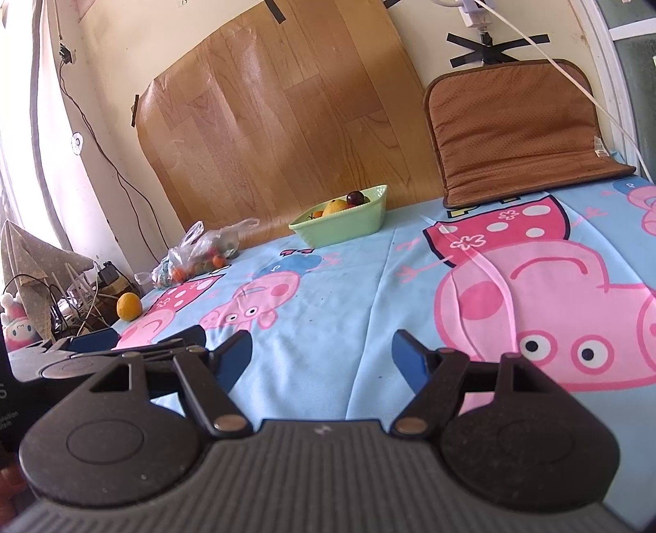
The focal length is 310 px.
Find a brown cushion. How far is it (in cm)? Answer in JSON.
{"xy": [511, 128], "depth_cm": 43.9}
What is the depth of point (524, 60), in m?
0.376
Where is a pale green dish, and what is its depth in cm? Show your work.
Location: (365, 219)
Endpoints: (295, 232), (385, 206)
Span in the image = √((385 − 295)² + (232 − 206)²) = 94 px
Actual span ≈ 15.2 cm
Depth = focal length × actual span / span in the image = 310 × 15.2 / 94 = 50.1 cm
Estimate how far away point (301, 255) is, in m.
0.502
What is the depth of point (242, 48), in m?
0.531
